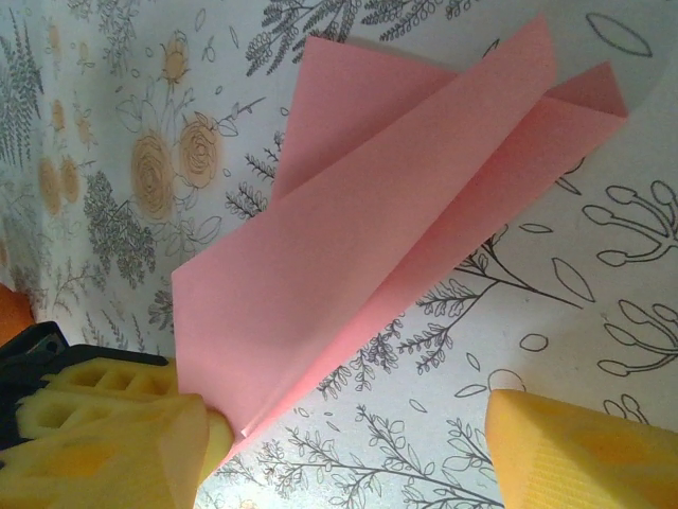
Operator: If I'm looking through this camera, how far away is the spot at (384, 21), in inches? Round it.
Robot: 4 inches
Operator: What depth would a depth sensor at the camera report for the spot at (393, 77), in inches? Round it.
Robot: 4 inches
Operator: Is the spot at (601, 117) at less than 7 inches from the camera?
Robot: yes
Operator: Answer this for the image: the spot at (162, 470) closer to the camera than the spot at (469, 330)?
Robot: yes
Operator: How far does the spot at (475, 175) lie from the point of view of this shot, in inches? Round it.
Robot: 4 inches
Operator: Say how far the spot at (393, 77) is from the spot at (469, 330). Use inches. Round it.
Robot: 3 inches
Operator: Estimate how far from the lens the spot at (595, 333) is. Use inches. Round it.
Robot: 3 inches
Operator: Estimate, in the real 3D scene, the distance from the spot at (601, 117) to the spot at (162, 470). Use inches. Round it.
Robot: 4 inches
